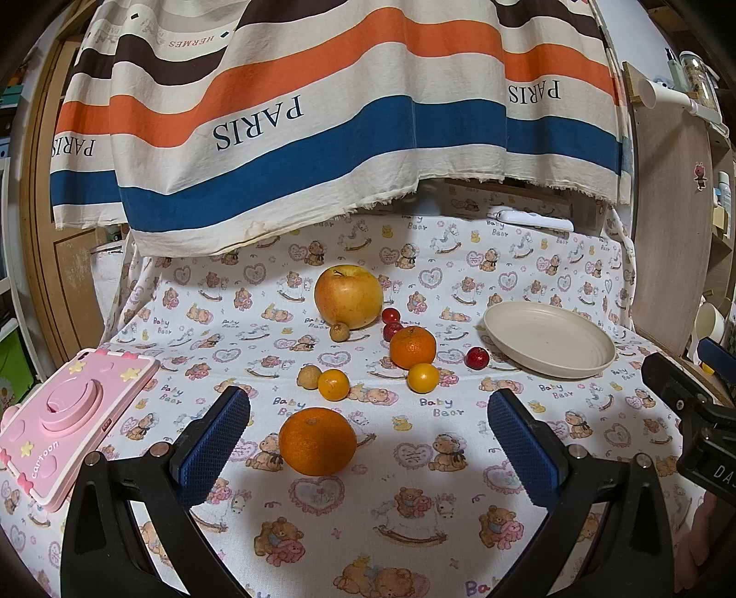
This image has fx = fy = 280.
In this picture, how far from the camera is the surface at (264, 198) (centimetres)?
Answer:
31.3
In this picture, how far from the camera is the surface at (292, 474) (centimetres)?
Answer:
16.7
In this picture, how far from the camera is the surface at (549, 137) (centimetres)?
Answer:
31.0
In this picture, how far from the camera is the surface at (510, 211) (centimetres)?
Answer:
38.7
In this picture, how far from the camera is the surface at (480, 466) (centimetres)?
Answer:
16.9
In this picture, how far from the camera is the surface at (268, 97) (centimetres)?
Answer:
27.8
